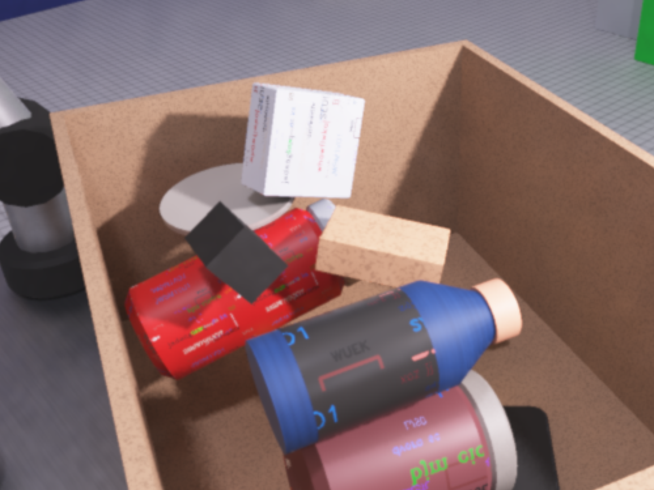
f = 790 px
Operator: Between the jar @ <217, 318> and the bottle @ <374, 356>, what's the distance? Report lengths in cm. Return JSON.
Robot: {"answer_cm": 14.7}
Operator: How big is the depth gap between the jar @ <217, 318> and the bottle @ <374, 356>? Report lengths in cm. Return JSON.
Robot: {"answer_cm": 12.1}
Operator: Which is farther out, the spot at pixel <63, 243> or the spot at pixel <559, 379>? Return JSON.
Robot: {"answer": "spot at pixel <63, 243>"}
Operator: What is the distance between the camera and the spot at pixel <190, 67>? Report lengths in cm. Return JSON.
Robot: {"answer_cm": 279.8}
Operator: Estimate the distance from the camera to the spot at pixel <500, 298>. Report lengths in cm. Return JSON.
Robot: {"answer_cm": 37.0}
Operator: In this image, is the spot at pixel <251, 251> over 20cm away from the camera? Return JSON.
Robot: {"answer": true}
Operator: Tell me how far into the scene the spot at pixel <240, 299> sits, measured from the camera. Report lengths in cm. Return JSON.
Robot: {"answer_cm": 46.4}
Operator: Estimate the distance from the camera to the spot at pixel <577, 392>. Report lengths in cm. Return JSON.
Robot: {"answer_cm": 50.7}
